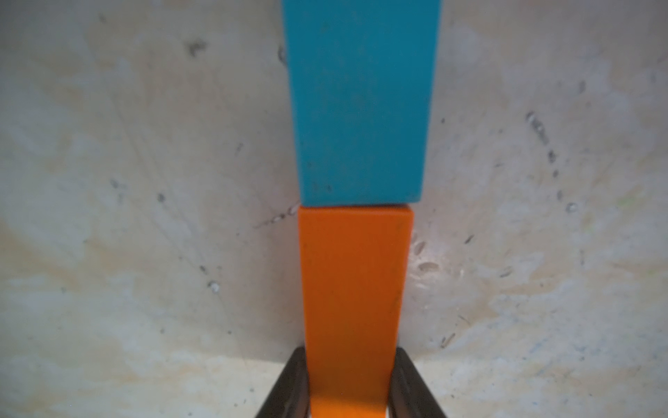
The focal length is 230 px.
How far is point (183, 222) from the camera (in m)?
0.069
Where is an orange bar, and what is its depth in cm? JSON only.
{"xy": [351, 379], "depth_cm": 7.8}
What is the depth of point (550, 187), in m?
0.067
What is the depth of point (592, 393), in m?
0.106
